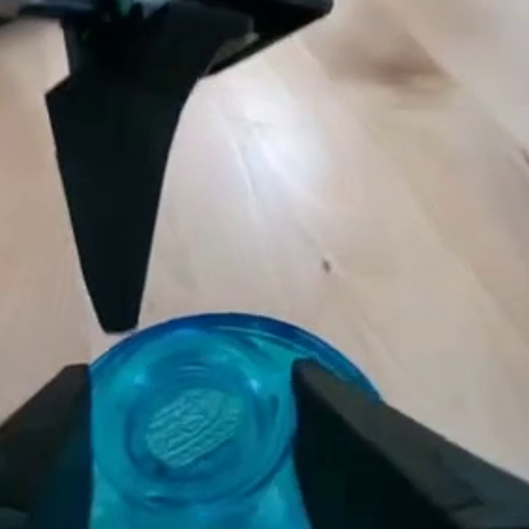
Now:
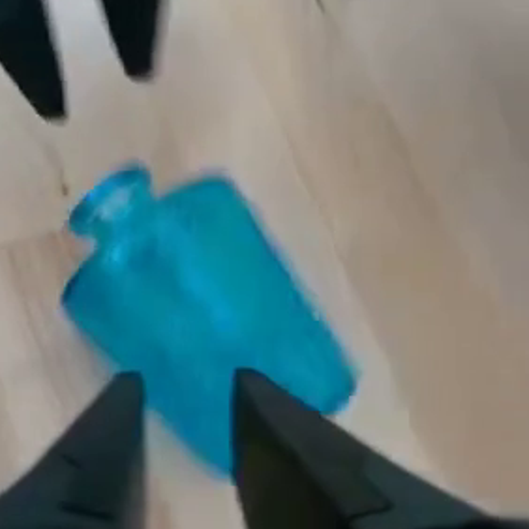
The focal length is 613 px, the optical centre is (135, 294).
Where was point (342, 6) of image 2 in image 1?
out of view
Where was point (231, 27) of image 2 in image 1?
[438, 228]
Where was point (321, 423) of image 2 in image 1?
on the gripper
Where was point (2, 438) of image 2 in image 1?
out of view
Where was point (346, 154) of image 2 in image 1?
out of view
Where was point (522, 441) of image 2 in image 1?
out of view
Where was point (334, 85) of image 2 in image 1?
out of view
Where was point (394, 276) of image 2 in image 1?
out of view
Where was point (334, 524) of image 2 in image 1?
on the gripper
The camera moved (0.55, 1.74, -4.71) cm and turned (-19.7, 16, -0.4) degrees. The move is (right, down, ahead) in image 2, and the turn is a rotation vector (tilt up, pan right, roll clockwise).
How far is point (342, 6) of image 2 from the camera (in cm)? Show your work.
Match in image 1: out of view, so can't triangulate
Depth ≈ 27.8 cm
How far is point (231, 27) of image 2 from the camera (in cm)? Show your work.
Match in image 1: (438, 228)
Lens distortion: small
Corrected for the turn = (438, 228) rotated by (19.7, -16, 0.4) degrees = (265, 16)
Shift in x = 265 − 231 = 34 px
Pixels from centre = 265 − 135 = 130 px
Depth = (focal length × move right − pixels from centre × move ahead) ÷ shift = (613 × 0.55 − 130 × (-4.71)) ÷ 34 = (337.15 − (-612.3)) ÷ 34 = 949.45 ÷ 34 = 27.9 cm
